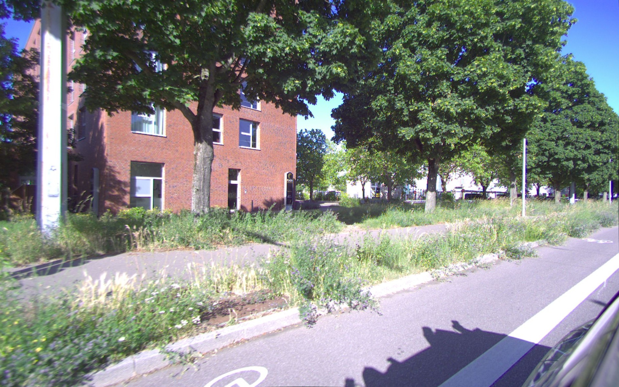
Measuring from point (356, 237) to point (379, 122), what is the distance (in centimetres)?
711

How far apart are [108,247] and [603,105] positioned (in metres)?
37.2

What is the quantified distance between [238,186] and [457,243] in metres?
19.4

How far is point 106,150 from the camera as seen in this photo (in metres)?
17.7

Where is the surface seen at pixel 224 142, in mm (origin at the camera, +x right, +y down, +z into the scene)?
(-5830, -3321, 23182)

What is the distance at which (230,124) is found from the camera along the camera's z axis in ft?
77.3

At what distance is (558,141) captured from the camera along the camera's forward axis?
101 ft

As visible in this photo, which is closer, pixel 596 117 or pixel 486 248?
pixel 486 248

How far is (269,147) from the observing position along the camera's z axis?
26191 mm

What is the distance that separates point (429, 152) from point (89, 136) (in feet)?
66.2

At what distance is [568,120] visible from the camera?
2777 centimetres

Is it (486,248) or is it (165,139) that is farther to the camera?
(165,139)

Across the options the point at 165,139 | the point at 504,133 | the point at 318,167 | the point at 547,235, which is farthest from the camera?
the point at 318,167

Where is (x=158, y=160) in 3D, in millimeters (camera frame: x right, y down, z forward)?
(-9062, -1733, 19795)

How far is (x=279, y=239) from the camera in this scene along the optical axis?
7.69 m

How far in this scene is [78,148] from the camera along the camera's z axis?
2229cm

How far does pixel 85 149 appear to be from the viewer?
20838mm

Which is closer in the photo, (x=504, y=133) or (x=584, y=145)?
(x=504, y=133)

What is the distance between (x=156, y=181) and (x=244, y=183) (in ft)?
20.1

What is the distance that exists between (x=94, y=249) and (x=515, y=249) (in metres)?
8.88

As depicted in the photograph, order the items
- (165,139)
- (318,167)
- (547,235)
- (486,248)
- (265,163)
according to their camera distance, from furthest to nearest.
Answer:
(318,167) → (265,163) → (165,139) → (547,235) → (486,248)

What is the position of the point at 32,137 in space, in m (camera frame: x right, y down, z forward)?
(-14.83, -2.74, 17.38)

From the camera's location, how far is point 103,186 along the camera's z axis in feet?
58.9
